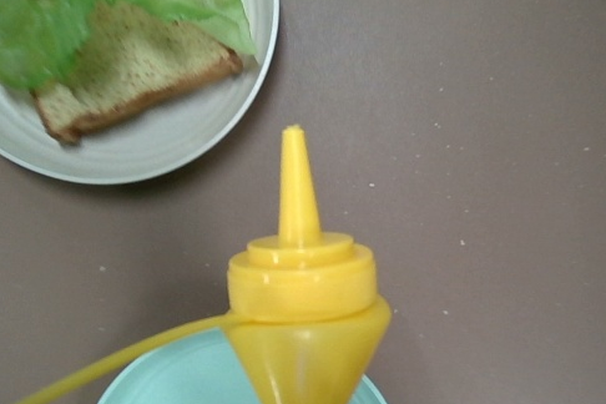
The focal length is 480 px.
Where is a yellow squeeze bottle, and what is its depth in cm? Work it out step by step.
Location: (308, 307)
Edge pixels: (244, 366), (388, 323)
Size in pixels = sqrt((388 - 244)^2 + (366 - 323)^2) = 150 px
True size: about 3.9 cm
Depth = focal length * true size / size in pixels = 480 * 3.9 / 150 = 12.5 cm
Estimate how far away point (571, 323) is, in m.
0.324
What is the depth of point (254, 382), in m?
0.122
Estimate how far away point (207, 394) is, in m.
0.304
